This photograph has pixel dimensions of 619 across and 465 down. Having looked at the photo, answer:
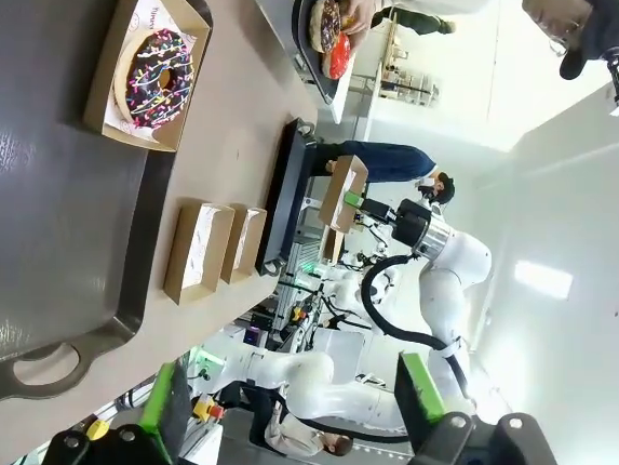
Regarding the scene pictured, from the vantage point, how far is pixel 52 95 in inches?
9.67

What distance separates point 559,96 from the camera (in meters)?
3.167

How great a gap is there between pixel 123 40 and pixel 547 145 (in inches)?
149.36

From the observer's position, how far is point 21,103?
0.712ft

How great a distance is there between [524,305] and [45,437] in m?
3.384

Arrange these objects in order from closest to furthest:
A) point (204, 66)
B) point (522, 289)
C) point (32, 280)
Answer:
point (32, 280) < point (204, 66) < point (522, 289)

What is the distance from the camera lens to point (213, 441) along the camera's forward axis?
4.213 feet

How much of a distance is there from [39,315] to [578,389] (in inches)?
104.16

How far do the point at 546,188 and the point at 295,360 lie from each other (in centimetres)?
298.4

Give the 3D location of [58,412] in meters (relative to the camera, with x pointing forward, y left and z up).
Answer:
(0.325, 0.266, -0.191)

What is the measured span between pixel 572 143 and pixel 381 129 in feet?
7.425

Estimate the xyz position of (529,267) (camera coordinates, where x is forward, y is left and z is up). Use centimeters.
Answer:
(301.9, -191.0, -29.8)

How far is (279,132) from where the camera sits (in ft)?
2.925

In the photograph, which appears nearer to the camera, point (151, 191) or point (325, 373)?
point (151, 191)

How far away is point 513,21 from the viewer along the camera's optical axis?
4.034 metres

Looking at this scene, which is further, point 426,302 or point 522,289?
point 522,289

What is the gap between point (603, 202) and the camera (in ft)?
7.016

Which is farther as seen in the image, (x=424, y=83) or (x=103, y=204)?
(x=424, y=83)

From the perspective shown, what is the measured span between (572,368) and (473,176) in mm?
3030

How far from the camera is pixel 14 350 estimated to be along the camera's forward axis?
0.838ft

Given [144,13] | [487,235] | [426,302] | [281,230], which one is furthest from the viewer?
[487,235]

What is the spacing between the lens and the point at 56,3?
0.700ft

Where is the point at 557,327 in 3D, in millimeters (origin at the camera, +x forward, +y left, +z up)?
(2355, -1780, -667)
